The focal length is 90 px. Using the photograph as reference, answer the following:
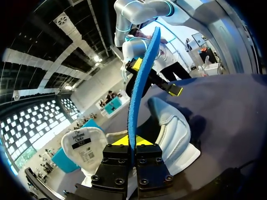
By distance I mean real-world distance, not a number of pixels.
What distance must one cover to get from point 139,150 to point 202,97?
0.252 m

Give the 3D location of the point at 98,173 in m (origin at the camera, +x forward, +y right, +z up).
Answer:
(0.049, -0.027, -0.056)

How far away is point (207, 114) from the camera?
0.483ft

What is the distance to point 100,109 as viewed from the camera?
636.7cm

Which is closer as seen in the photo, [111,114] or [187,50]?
[111,114]

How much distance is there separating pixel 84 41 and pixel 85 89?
3.970 m

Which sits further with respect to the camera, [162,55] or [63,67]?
[63,67]

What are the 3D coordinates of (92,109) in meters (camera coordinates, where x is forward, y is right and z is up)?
(6.466, -3.196, -0.615)

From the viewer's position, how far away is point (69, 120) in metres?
6.132

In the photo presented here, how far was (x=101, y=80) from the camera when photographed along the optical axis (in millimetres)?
6395

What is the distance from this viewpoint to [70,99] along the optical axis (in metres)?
6.536

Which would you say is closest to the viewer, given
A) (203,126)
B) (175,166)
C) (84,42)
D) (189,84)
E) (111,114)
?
(175,166)

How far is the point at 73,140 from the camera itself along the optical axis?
104mm

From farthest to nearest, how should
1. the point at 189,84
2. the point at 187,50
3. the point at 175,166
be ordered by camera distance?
1. the point at 187,50
2. the point at 189,84
3. the point at 175,166

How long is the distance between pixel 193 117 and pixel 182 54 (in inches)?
128.98

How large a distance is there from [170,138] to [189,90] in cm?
28.8

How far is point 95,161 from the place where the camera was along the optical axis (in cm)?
11.5

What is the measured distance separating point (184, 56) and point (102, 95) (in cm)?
584.9

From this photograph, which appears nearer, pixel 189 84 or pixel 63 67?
pixel 189 84

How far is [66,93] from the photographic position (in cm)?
628.6

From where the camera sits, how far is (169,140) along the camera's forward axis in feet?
0.317

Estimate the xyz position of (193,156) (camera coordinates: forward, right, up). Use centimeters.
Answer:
(9.6, 9.8, -8.8)

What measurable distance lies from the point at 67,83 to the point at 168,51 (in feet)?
25.327
